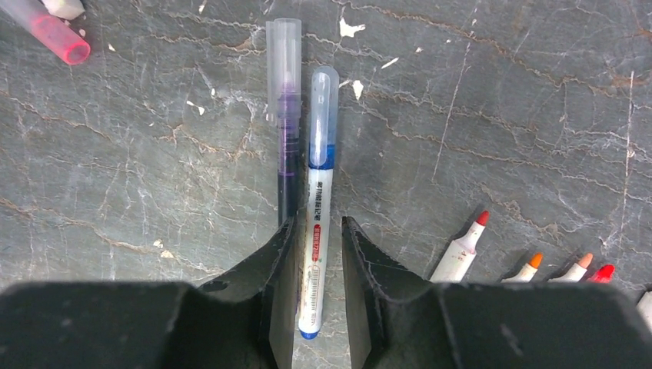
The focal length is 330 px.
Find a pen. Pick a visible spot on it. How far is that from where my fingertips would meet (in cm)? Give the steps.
Where the fingertips would meet: pixel (320, 223), depth ≈ 15.0 cm
Pen: pixel (324, 84), depth ≈ 13.7 cm
Ahead = object depth − fingertip depth = 13.7 − 15.0 = -1.3 cm
Right of the fingertips ≈ 0.2 cm
Down from the fingertips ≈ -5.9 cm
Distance = √(ahead² + right² + down²) = √((-1.3)² + 0.2² + (-5.9)²) = 6.0 cm
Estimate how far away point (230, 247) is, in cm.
17.1
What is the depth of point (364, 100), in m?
0.15
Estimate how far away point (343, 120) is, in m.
0.15
